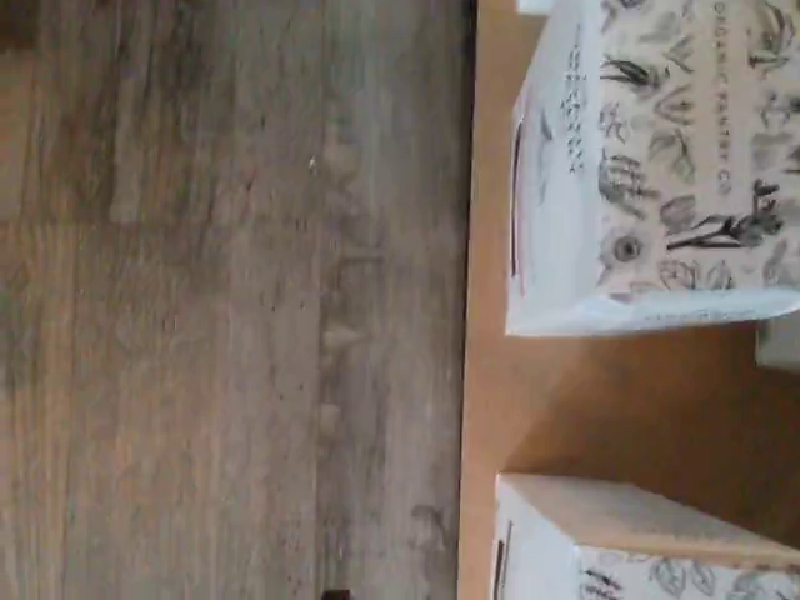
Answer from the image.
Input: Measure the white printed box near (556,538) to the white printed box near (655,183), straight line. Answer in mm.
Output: 103 millimeters
